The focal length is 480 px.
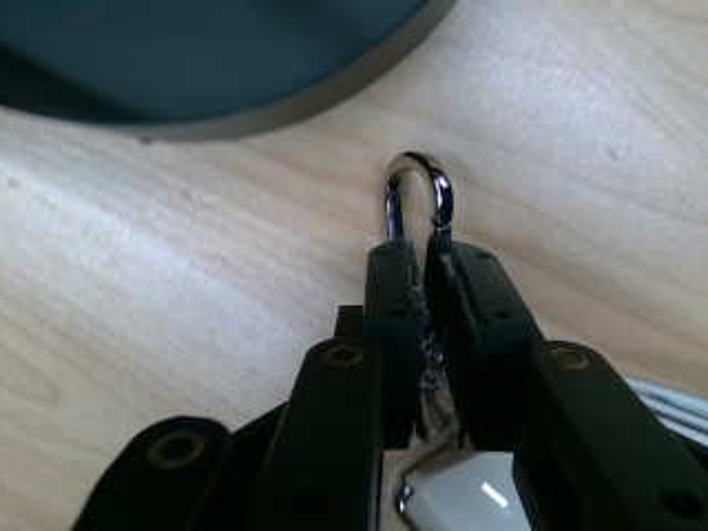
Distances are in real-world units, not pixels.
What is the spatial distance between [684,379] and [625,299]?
0.028 metres

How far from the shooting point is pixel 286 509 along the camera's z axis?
4.8cm

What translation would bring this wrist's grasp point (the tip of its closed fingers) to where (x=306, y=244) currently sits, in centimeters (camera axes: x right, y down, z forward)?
(-2.8, -1.2, 0.6)

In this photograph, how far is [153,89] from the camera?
0.112 meters

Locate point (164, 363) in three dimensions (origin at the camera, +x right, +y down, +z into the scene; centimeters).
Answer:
(-4.7, 2.5, 12.3)

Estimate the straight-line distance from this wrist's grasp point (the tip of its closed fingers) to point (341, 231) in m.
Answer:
0.025

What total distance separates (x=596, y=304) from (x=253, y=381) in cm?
8.8

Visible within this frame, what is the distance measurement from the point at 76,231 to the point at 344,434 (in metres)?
0.094

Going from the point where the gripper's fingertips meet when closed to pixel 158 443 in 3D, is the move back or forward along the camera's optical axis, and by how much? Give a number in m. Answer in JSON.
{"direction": "back", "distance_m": 0.052}

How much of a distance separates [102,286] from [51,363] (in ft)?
0.080

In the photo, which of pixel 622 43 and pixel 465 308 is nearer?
pixel 465 308

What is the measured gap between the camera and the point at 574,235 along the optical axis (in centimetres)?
11.4

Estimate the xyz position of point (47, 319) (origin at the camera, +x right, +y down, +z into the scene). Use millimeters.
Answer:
(-74, 13, 122)

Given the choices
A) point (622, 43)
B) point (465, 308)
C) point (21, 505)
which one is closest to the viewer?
point (465, 308)

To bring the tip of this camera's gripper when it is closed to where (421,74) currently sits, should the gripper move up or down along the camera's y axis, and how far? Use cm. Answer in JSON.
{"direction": "up", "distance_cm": 5.0}

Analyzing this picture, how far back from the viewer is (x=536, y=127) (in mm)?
110

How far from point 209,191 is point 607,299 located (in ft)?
0.331

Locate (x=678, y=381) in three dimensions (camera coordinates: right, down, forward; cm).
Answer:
(8.4, 3.0, 11.9)

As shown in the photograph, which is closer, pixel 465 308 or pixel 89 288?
pixel 465 308

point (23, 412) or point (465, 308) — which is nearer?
point (465, 308)

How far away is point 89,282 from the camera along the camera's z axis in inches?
4.74

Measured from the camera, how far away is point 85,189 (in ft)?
0.383

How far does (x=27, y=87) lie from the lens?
11.2 centimetres

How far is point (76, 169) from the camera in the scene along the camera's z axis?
4.57 inches

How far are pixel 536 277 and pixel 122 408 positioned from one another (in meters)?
0.109

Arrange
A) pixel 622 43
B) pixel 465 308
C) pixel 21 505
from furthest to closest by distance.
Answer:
pixel 21 505, pixel 622 43, pixel 465 308

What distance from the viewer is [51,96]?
0.368ft
